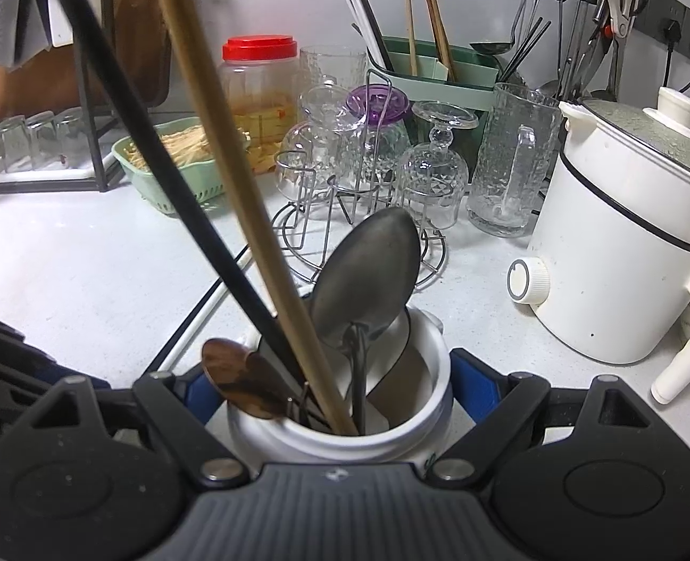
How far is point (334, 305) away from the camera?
0.362 feet

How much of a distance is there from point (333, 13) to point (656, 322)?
1.632 ft

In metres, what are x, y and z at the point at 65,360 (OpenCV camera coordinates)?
(-0.210, 0.063, 0.240)

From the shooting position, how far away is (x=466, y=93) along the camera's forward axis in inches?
15.22

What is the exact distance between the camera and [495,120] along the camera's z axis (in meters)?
0.351

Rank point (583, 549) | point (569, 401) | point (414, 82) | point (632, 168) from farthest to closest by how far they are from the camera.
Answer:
point (414, 82) → point (632, 168) → point (569, 401) → point (583, 549)

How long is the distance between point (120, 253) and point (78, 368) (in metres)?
0.139

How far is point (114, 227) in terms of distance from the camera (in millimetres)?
368

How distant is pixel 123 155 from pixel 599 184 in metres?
0.459

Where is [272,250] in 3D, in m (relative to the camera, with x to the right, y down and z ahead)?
(-0.013, -0.005, 0.068)

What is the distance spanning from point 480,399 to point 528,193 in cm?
32.2

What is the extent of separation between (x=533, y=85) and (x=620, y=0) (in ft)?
0.654

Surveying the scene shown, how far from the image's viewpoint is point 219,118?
5.3cm

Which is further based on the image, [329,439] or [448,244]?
[448,244]

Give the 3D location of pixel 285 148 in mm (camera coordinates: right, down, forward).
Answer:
(-56, -124, 353)

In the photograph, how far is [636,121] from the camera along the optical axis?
0.685 ft

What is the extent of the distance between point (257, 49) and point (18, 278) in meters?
0.357

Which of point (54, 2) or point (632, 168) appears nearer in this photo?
point (632, 168)

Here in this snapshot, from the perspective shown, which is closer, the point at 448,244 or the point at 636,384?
the point at 636,384

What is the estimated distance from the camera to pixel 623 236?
0.218m

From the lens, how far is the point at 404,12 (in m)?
0.422

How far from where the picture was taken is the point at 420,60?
1.356 ft

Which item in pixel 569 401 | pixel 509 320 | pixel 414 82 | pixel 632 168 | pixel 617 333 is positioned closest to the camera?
pixel 569 401
